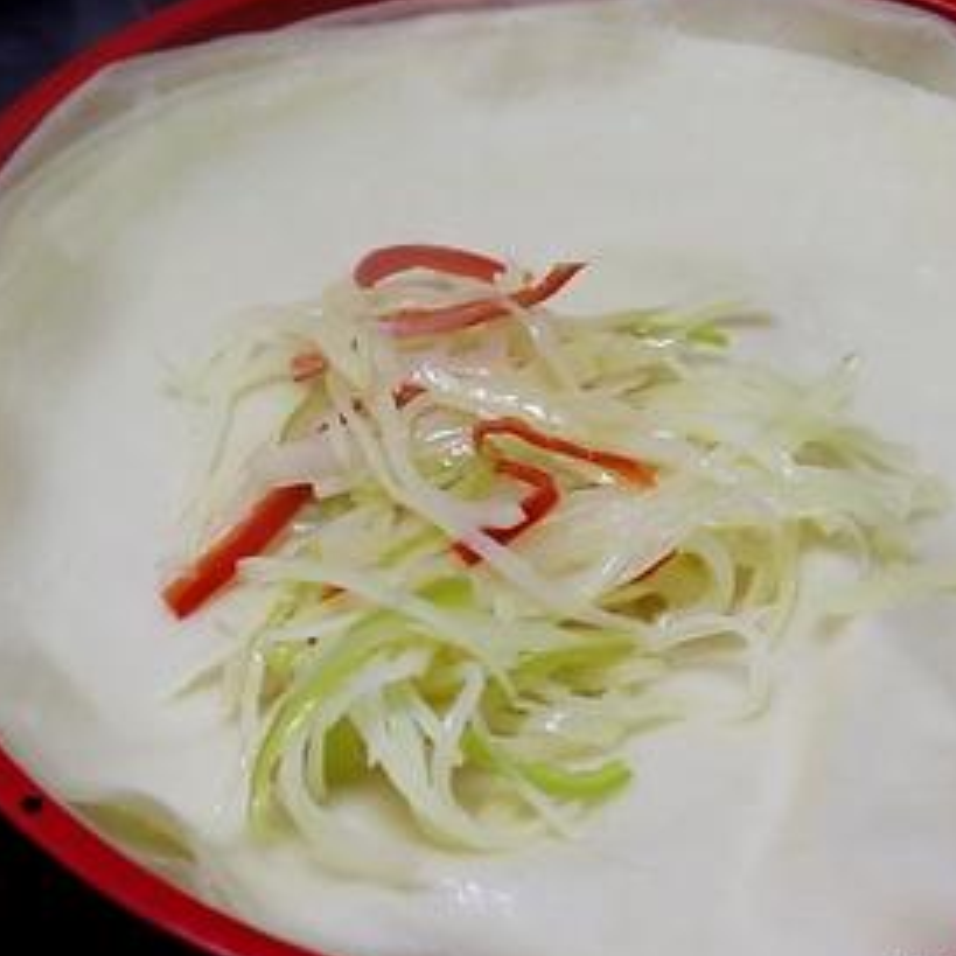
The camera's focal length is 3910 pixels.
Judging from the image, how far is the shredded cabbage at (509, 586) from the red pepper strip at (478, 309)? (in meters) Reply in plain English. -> A string stretched from the shredded cabbage at (509, 586) to the red pepper strip at (478, 309) would measure 0.048 m.
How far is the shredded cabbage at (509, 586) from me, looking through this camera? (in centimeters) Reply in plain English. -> From the lens, the shredded cabbage at (509, 586) is about 52.7 cm away.
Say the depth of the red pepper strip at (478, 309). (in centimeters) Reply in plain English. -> The distance between the lens and the red pepper strip at (478, 309) is 55.7 cm.
